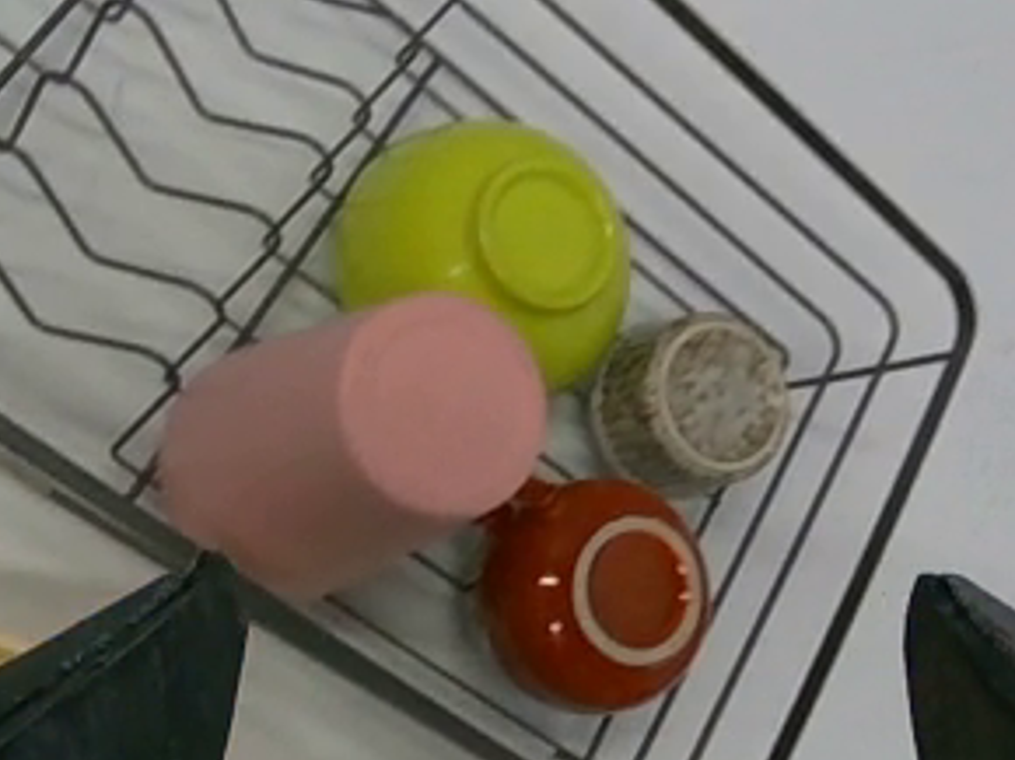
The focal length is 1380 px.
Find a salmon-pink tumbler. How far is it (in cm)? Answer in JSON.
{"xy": [337, 443], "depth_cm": 34.6}
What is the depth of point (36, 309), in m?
0.455
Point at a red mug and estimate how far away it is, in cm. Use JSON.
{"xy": [596, 579], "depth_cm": 45.5}
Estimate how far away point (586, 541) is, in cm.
45.6
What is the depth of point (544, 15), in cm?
57.6
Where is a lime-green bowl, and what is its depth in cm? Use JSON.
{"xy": [484, 211], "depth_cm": 45.6}
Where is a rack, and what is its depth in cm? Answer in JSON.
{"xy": [12, 64], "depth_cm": 46.0}
